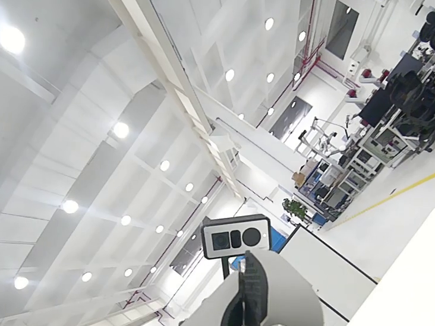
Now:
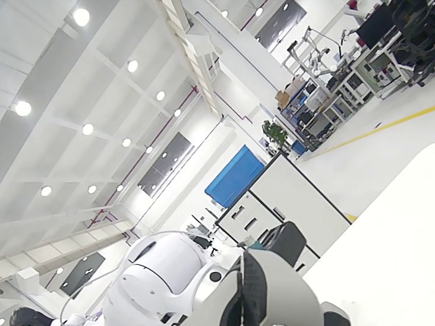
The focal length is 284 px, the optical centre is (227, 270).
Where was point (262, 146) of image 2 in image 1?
[284, 221]
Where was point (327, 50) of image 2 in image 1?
[334, 134]
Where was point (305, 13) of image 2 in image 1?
[311, 107]
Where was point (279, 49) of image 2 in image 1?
[291, 139]
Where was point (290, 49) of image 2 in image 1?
[300, 137]
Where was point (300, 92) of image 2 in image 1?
[315, 171]
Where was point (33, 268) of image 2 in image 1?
out of view
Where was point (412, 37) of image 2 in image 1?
[411, 112]
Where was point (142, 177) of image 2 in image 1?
[174, 258]
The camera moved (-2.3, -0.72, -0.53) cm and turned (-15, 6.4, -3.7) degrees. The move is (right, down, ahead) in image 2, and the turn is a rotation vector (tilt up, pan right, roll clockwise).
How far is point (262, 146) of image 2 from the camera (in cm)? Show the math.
Same point in image 1: (284, 221)
Lens distortion: small
Without the rotation = (284, 221) rotated by (15, -6.4, 3.7) degrees = (260, 144)
Parallax in x = 260 − 262 = -2 px, too small to triangulate
Estimated depth ≈ 612.9 cm
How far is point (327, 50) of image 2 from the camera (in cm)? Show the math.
Same point in image 1: (334, 134)
Lens distortion: too large to triangulate
Estimated depth ≈ 539.0 cm
